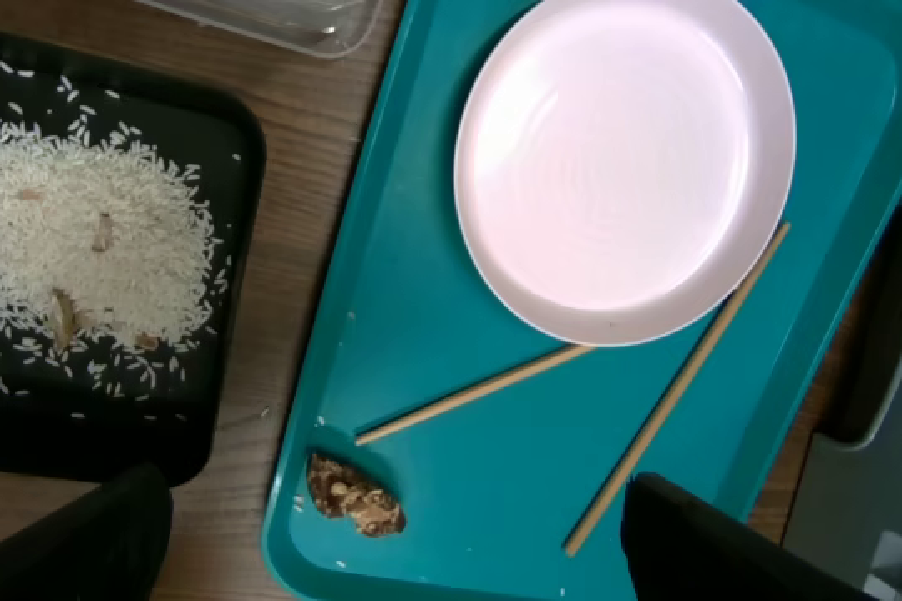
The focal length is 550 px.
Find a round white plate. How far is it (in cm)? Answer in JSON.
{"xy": [625, 141], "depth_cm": 28.8}
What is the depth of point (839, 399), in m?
0.36
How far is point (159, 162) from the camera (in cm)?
25.6
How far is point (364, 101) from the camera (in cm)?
26.8
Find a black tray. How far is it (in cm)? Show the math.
Pixel: (14, 434)
Endpoints: (17, 472), (67, 51)
Size in pixels = √((67 − 17)² + (472 − 51)²) = 424 px
Real size ≈ 20.8 cm
Distance from the camera = focal length × real size ÷ size in pixels = 550 × 20.8 ÷ 424 = 27.0 cm
